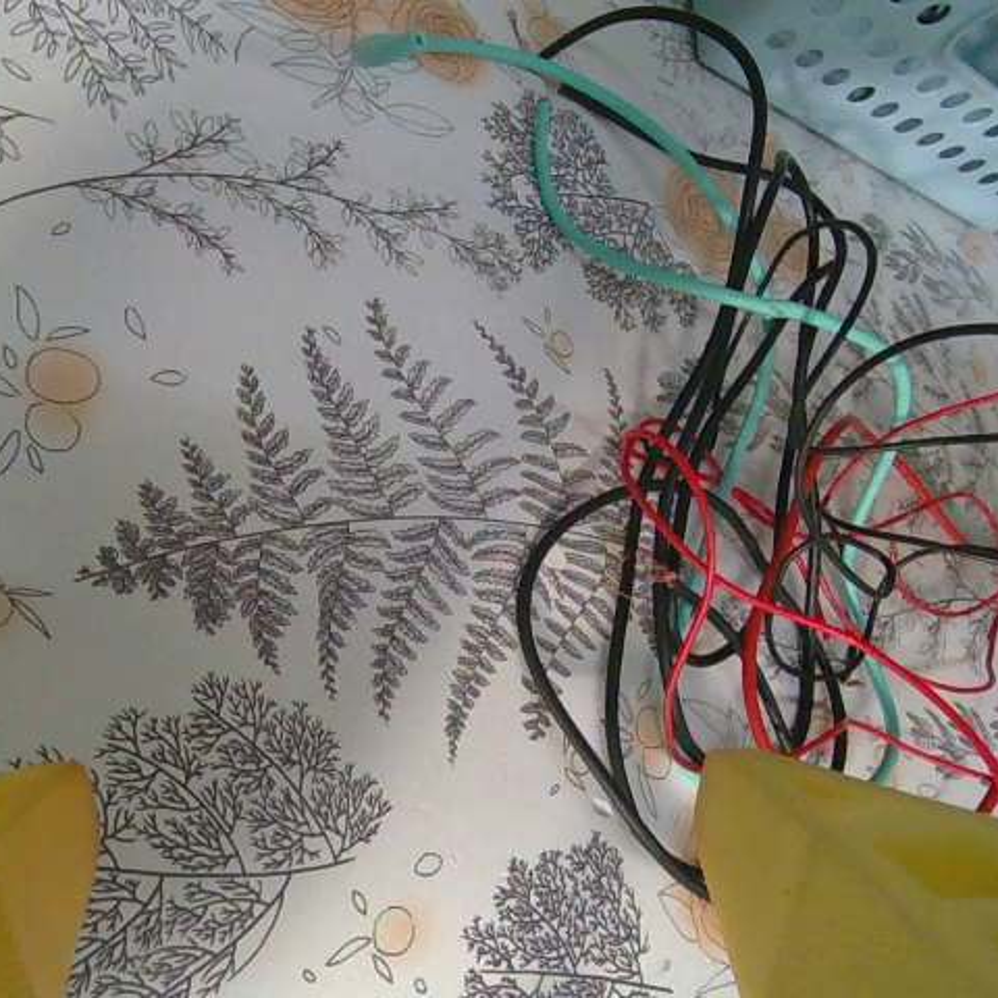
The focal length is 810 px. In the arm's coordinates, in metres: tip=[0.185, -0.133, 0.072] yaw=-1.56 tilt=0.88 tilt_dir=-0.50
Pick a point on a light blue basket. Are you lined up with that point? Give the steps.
Light blue basket: pixel (926, 88)
Going straight down, the gripper lands at: (219, 777)
Gap right in the image ≈ 0.226 m
Gap up in the image ≈ 0.219 m
Image right, in the arm's axes = (cos(yaw), sin(yaw)) = (cos(-1.56), sin(-1.56)) = (0.011, -1.000)
Image up, in the arm's axes = (-sin(yaw), cos(yaw)) = (1.000, 0.011)
Move = gap right × image right + gap up × image up = 0.226 × (0.011, -1.000) + 0.219 × (1.000, 0.011) = (0.221, -0.224) m
Goal = tip + move = (0.185, -0.133) + (0.221, -0.224) = (0.406, -0.357) m
Length of the move = √(0.221² + (-0.224)²) = 0.315 m
Lined up (within 0.02 m)? 0.315 ≥ 0.02, so no
